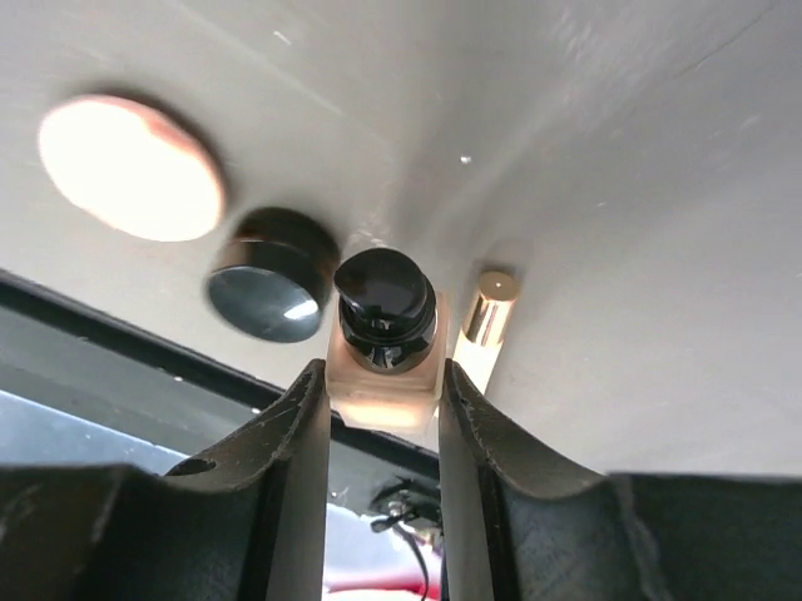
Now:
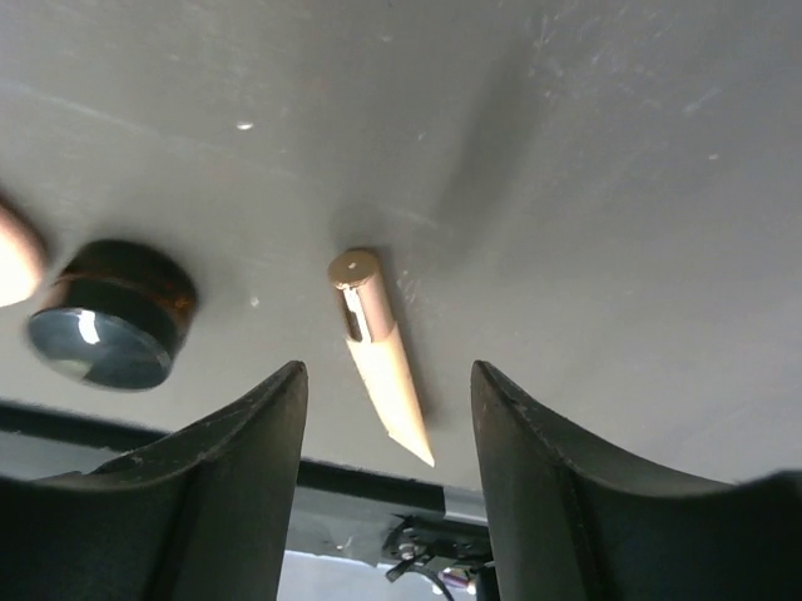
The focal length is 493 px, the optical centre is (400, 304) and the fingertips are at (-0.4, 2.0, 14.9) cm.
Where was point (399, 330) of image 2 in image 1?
[503, 341]
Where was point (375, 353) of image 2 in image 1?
[477, 353]
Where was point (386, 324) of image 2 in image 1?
[499, 336]
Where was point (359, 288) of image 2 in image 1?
[497, 305]
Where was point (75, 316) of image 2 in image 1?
[253, 274]
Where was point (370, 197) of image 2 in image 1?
[530, 237]
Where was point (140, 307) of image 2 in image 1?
[305, 271]
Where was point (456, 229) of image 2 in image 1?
[584, 273]
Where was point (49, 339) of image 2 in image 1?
[221, 290]
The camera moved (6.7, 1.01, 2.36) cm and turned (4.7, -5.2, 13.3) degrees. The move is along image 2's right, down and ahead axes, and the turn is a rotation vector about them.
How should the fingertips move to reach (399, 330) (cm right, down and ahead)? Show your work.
Same point in image 1: (503, 341)
Lens distortion: small
Without the rotation = (503, 341) rotated by (-4.7, 5.2, -13.3) degrees = (562, 352)
Disparity in x = 562 − 399 = 163 px
Pixels from centre = 562 − 400 = 162 px
Depth = (focal length × move right − pixels from centre × move ahead) / disparity = (493 × 6.7 − 162 × 2.36) / 163 = (3303.1 − 382.32) / 163 = 2920.78 / 163 = 17.9 cm
Right of the camera = (x − centre x) × depth / focal length = (399 − 400) × 17.9 / 493 = 0.0 cm
Down from the camera = (y − centre y) × depth / focal length = (330 − 304) × 17.9 / 493 = 0.9 cm
From the fingertips = (right, down, depth) − fingertips = (0.0, 0.9, 17.9) − (-0.4, 2.0, 14.9) = (0.4, -1.1, 3.0) cm
Would closing now pinch that exact spot? no
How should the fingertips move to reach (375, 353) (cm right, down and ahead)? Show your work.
Same point in image 1: (477, 353)
Lens distortion: small
Without the rotation = (477, 353) rotated by (-4.7, 5.2, -13.3) degrees = (539, 370)
Disparity in x = 539 − 375 = 164 px
Pixels from centre = 539 − 400 = 139 px
Depth = (focal length × move right − pixels from centre × move ahead) / disparity = (493 × 6.7 − 139 × 2.36) / 164 = (3303.1 − 328.04) / 164 = 2975.06 / 164 = 18.1 cm
Right of the camera = (x − centre x) × depth / focal length = (375 − 400) × 18.1 / 493 = -0.9 cm
Down from the camera = (y − centre y) × depth / focal length = (353 − 304) × 18.1 / 493 = 1.8 cm
From the fingertips = (right, down, depth) − fingertips = (-0.9, 1.8, 18.1) − (-0.4, 2.0, 14.9) = (-0.5, -0.2, 3.2) cm
Would closing now pinch that exact spot? no
